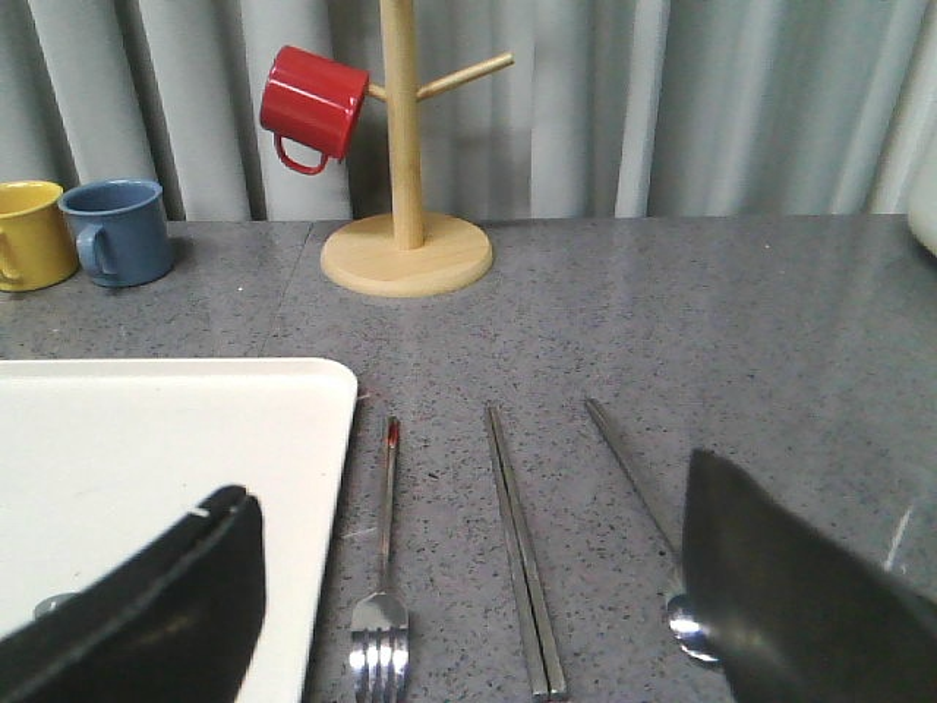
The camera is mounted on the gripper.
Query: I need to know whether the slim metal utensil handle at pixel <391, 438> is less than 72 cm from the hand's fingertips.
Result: Yes
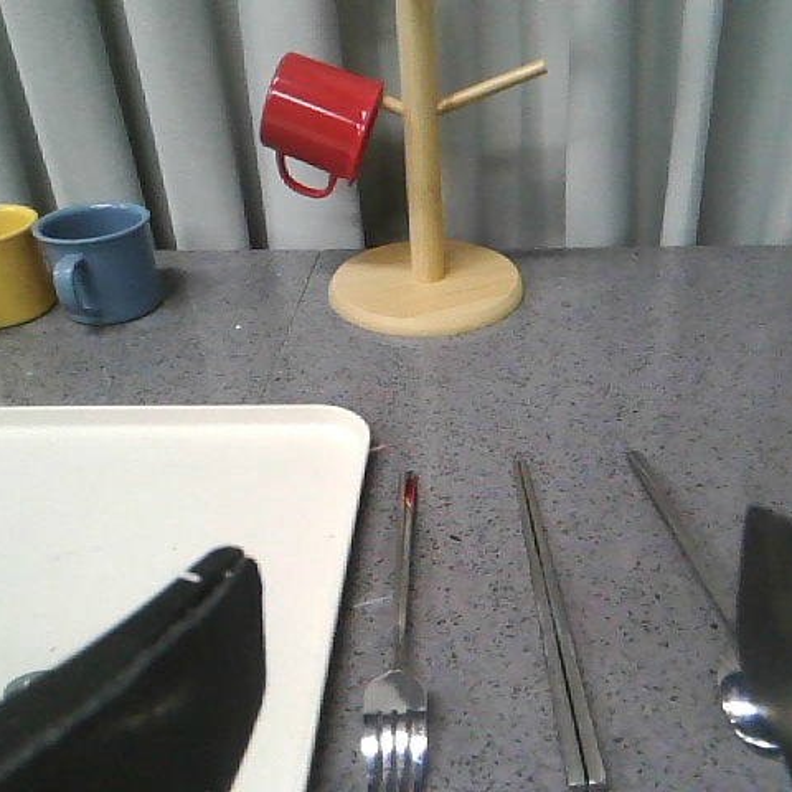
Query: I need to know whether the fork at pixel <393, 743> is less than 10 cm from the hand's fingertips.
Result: No
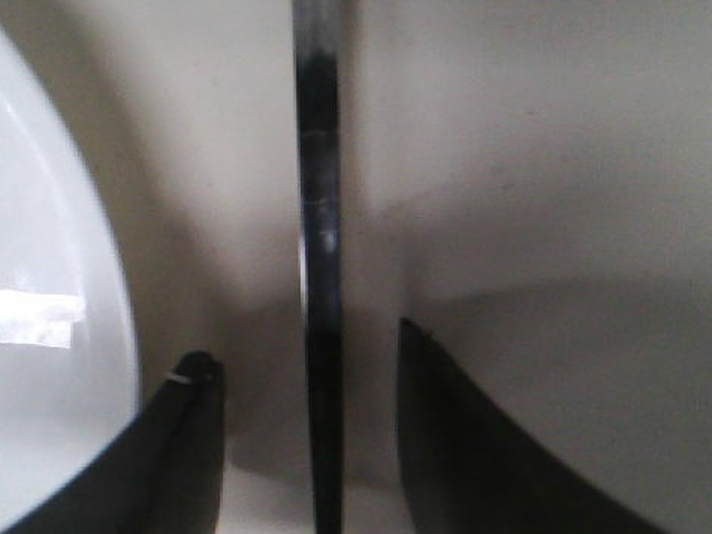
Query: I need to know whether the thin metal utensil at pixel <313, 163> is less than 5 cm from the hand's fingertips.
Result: Yes
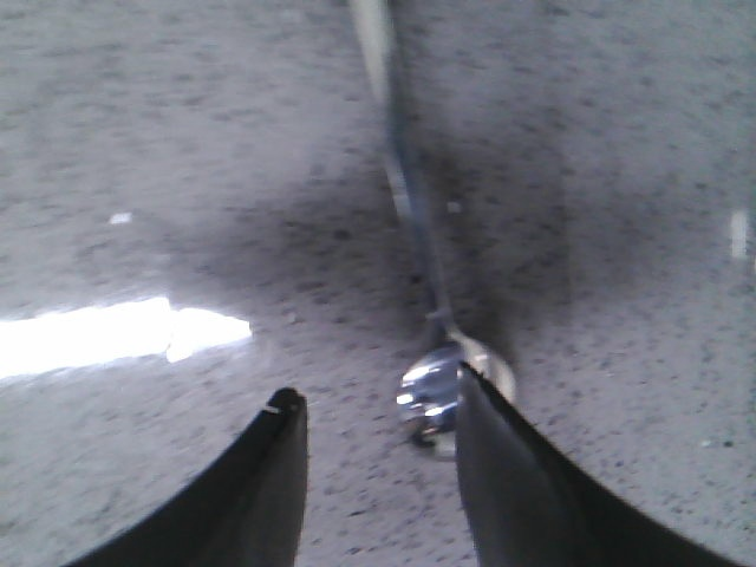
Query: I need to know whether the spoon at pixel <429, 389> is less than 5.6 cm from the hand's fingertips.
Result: No
